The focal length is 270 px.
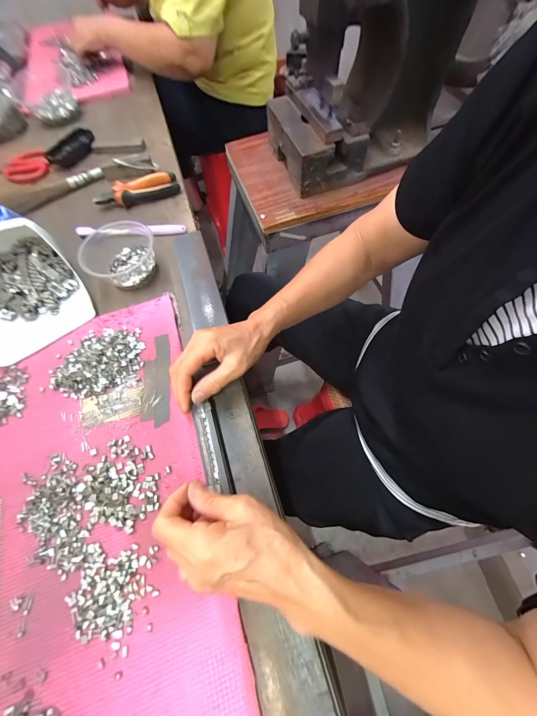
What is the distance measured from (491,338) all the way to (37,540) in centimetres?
45.4

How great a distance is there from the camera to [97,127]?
661 millimetres

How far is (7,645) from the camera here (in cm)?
24.5

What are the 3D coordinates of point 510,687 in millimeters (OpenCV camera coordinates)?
(161, 218, 178)

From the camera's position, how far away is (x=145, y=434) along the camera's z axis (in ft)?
1.041

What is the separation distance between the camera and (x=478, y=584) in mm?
778

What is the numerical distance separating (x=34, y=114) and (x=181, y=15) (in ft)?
1.402

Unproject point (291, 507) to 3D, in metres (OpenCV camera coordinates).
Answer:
(0.043, 0.277, 0.498)

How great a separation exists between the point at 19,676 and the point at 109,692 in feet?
0.274

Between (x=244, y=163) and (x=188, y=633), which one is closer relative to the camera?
(x=188, y=633)

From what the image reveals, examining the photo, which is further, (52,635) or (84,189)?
(84,189)

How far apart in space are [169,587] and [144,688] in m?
0.068

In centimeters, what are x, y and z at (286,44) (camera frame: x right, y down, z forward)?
(10.4, -176.1, 151.1)

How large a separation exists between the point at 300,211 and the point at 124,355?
1.353 feet

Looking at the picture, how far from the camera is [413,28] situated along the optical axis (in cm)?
39.8

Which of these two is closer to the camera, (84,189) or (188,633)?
(188,633)

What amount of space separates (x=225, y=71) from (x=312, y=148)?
63.4cm

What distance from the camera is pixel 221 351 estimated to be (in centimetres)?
29.1

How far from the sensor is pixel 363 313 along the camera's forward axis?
51.6cm

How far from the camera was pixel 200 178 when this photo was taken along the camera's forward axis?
1481mm

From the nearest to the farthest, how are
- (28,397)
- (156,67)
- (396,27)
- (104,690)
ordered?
(104,690) < (28,397) < (396,27) < (156,67)

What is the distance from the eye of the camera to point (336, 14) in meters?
0.384

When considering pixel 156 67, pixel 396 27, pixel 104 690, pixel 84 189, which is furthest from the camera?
pixel 156 67
